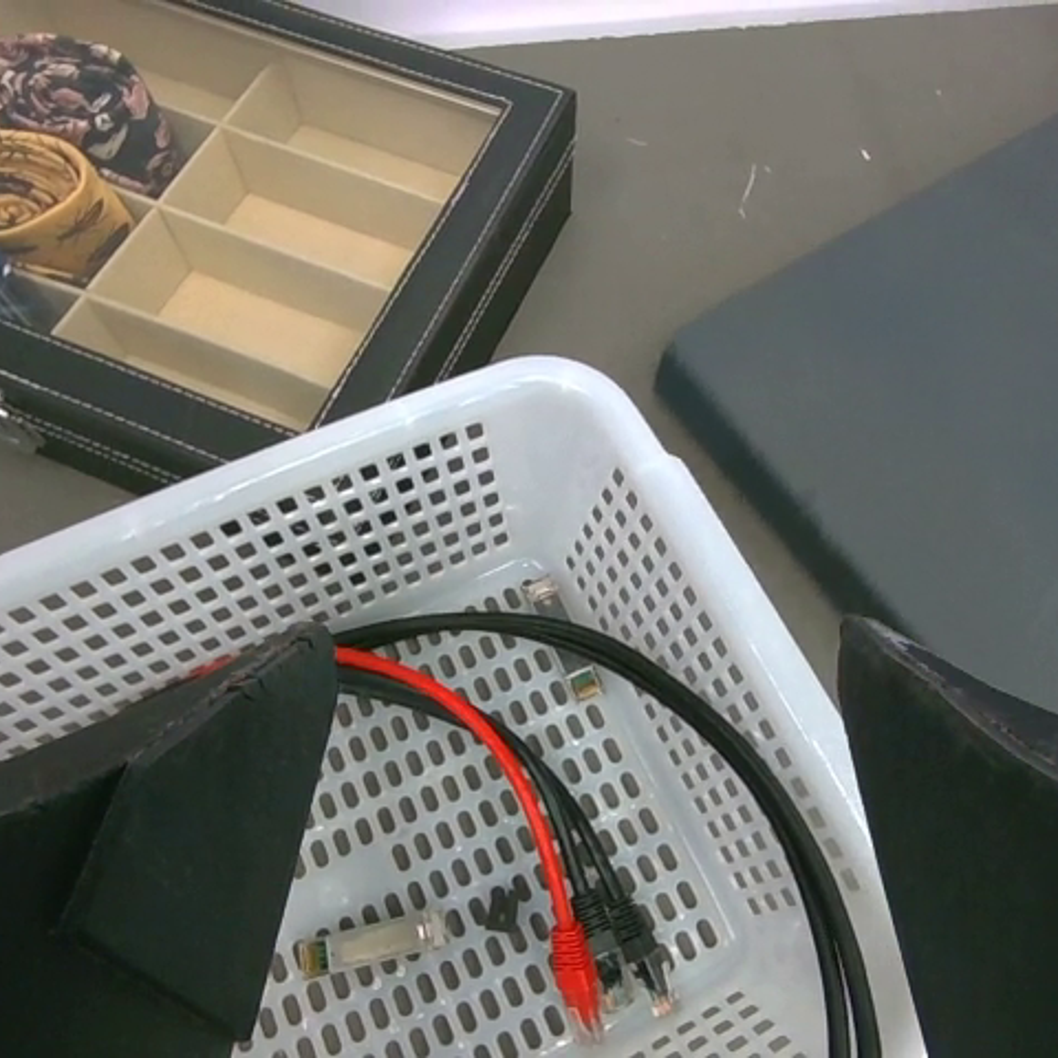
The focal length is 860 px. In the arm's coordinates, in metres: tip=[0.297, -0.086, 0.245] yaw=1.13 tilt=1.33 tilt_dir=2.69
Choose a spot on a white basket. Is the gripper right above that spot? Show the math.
White basket: pixel (505, 474)
Going straight down, the gripper lands at: (563, 812)
Error right in the picture ~ -0.025 m
Error up in the picture ~ 0.116 m
Picture right, in the arm's axes = (cos(yaw), sin(yaw)) = (cos(1.13), sin(1.13)) = (0.427, 0.904)
Picture up, in the arm's axes = (-sin(yaw), cos(yaw)) = (-0.904, 0.427)
Move = error right * picture right + error up * picture up = -0.025 * (0.427, 0.904) + 0.116 * (-0.904, 0.427) = (-0.116, 0.027) m
Target = tip + move = (0.297, -0.086) + (-0.116, 0.027) = (0.181, -0.059) m
Distance to move = sqrt((-0.116)**2 + 0.027**2) = 0.119 m
Lined up (within 0.02 m)? 0.119 >= 0.02, so no
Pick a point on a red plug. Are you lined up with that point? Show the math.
Red plug: pixel (574, 968)
Going straight down, the gripper lands at: (563, 812)
Error right in the picture ~ 0.004 m
Error up in the picture ~ -0.053 m
Picture right, in the arm's axes = (cos(yaw), sin(yaw)) = (cos(1.13), sin(1.13)) = (0.427, 0.904)
Picture up, in the arm's axes = (-sin(yaw), cos(yaw)) = (-0.904, 0.427)
Move = error right * picture right + error up * picture up = 0.004 * (0.427, 0.904) + (-0.053) * (-0.904, 0.427) = (0.050, -0.019) m
Target = tip + move = (0.297, -0.086) + (0.050, -0.019) = (0.347, -0.105) m
Distance to move = sqrt(0.050**2 + (-0.019)**2) = 0.053 m
Lined up (within 0.02 m)? 0.053 >= 0.02, so no
